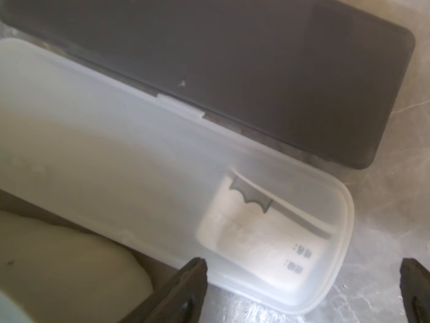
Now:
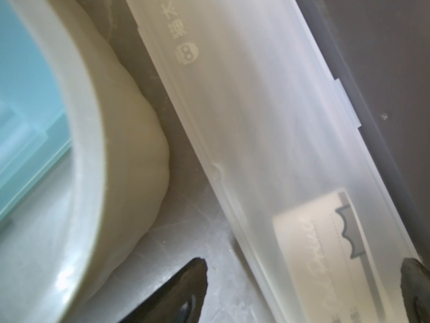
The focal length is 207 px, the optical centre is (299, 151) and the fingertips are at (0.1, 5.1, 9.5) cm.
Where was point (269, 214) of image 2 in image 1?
[192, 231]
